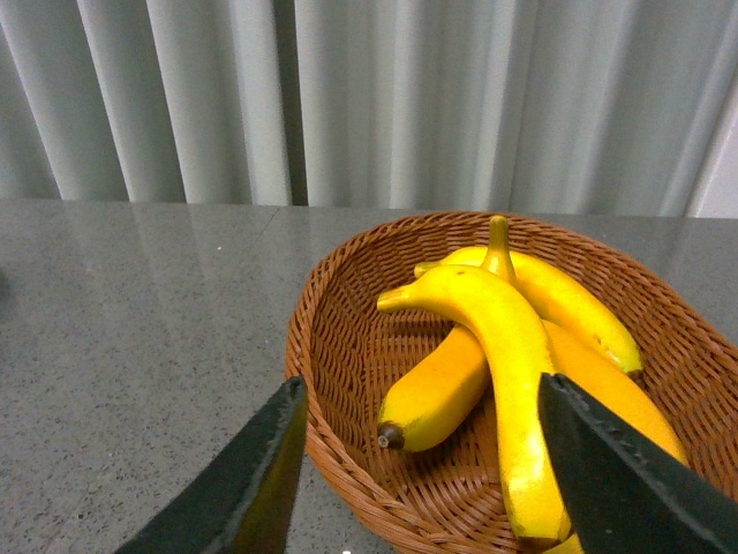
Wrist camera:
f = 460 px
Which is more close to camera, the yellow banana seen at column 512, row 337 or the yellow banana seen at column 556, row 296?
the yellow banana seen at column 512, row 337
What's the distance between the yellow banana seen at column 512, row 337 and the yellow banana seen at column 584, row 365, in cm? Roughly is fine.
6 centimeters
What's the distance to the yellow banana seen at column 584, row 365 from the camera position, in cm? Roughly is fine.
27 centimeters
